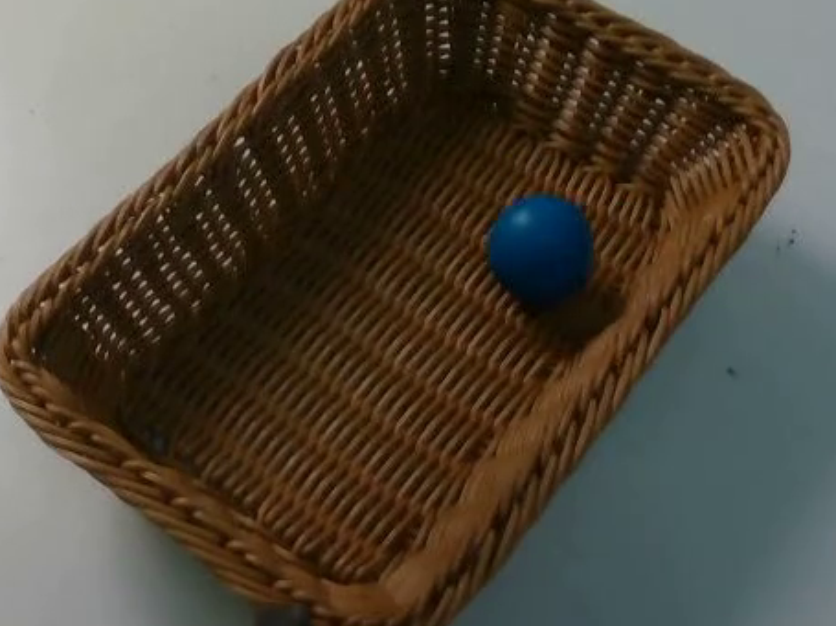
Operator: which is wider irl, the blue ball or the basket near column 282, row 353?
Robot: the basket
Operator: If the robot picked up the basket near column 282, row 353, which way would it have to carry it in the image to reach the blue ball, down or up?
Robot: up
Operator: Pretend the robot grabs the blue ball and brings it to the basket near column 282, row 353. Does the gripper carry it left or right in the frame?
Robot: left
